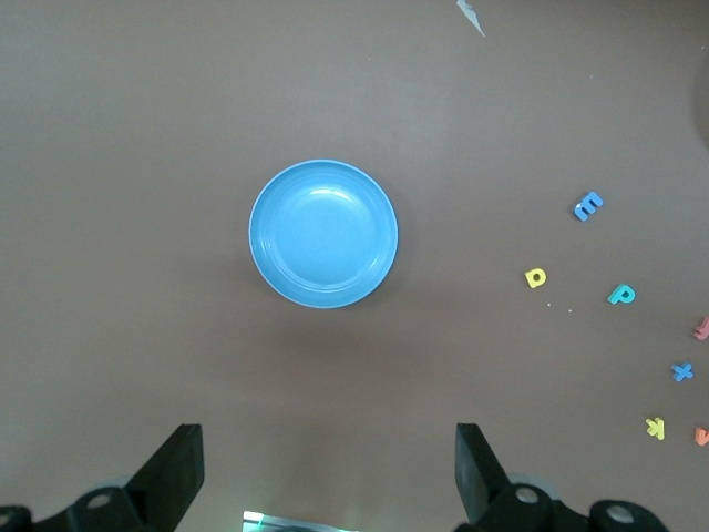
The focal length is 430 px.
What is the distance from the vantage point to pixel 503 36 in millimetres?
536

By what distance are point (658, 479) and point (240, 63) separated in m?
0.860

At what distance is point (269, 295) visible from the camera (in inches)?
24.05

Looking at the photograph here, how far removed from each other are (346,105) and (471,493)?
51.3 centimetres

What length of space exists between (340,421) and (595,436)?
388 millimetres

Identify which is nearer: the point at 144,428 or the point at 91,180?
the point at 91,180

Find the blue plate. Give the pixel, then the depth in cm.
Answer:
(322, 233), 58.4 cm

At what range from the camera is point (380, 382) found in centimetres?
63.5

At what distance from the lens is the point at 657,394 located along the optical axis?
2.072ft

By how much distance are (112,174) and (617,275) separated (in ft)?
2.332

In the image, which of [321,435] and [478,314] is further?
[321,435]

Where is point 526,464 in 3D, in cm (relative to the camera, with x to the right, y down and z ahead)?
(26.1, 30.0, 65.8)

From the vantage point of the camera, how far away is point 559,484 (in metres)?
0.665

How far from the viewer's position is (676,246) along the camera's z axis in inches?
23.09

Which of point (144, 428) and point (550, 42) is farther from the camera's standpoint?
point (144, 428)

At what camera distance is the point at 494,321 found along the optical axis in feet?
2.011

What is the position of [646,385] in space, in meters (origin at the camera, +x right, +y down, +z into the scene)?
(0.427, 0.169, 0.629)

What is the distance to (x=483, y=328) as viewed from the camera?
2.018 feet
